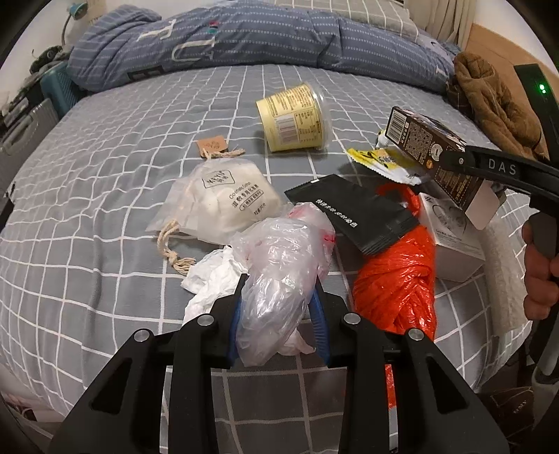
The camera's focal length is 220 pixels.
Seen from the camera, pixel (324, 159) lies at a depth of 23.8cm.
Pixel (190, 192) has a depth from the camera of 16.1cm.
In this image, the depth of pixel (103, 239) is roughly 16.1cm.
In the real scene, pixel (190, 192) and pixel (378, 273) are separated by 14.9cm, point to point.
